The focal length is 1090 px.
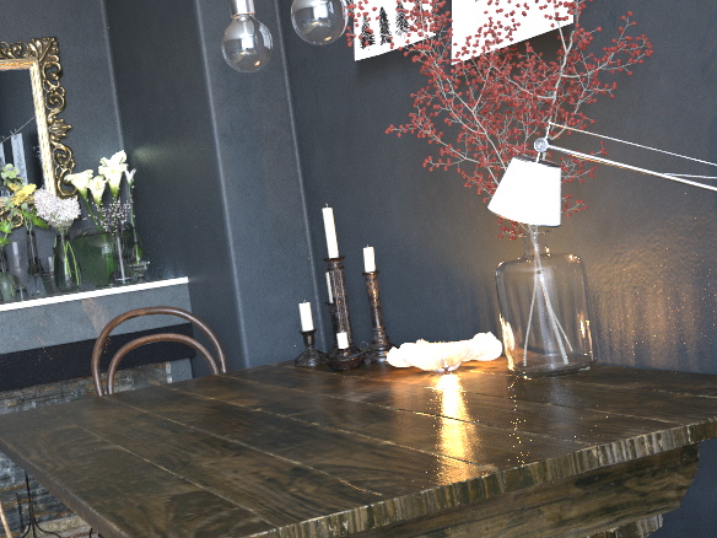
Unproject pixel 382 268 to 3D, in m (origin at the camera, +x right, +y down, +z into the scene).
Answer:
(0.07, 0.00, 3.32)

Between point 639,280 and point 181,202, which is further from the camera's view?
point 181,202

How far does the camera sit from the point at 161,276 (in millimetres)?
4346

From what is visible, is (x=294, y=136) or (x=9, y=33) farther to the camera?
(x=9, y=33)

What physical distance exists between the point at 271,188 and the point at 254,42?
4.82 feet

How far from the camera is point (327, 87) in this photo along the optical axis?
3.47 meters

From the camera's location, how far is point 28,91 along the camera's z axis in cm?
437

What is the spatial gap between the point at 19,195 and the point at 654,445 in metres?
3.23

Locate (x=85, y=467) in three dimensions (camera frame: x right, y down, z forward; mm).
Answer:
(-473, 343, 1870)

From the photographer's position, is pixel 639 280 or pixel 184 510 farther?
pixel 639 280

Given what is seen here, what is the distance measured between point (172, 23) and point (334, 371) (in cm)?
169

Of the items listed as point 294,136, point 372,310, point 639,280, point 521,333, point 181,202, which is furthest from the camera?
point 181,202

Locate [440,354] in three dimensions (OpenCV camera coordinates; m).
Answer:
(0.18, 0.19, 2.41)

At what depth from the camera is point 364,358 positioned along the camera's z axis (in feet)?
8.89

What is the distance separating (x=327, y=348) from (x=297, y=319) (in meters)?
0.14

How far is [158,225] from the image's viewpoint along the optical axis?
14.0 ft

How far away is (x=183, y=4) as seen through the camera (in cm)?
368

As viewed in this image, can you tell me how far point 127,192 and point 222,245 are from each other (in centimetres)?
108

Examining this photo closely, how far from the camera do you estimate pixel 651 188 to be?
7.41 feet

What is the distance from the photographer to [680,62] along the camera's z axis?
7.01 feet

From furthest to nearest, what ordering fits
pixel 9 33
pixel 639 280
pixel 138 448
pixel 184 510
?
1. pixel 9 33
2. pixel 639 280
3. pixel 138 448
4. pixel 184 510

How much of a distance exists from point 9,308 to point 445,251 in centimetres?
165

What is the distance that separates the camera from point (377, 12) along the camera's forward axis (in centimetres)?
293
